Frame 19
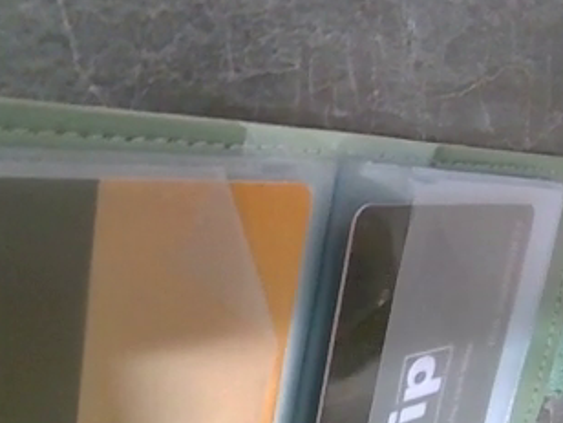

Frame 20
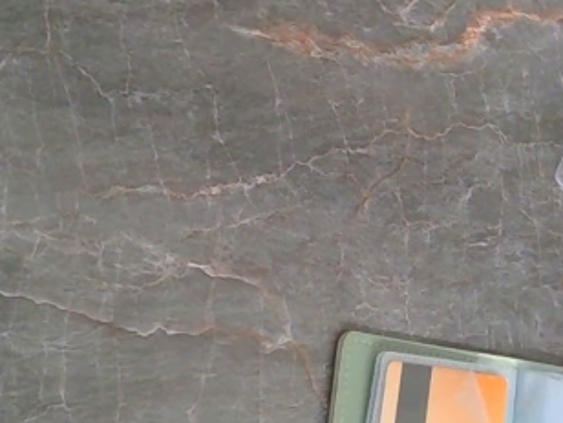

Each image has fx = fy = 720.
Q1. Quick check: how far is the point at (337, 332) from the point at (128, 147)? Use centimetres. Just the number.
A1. 9.1

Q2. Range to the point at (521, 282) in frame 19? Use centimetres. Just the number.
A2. 15.4

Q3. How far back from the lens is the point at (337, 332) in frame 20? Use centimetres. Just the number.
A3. 24.3

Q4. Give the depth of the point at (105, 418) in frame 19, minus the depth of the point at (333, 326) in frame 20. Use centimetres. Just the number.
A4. -14.6

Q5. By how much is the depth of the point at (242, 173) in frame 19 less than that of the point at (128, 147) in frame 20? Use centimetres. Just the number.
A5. 12.0

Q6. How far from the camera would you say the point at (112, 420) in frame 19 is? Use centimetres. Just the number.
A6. 9.8

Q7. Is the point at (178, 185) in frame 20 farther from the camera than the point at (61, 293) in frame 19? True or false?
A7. True.

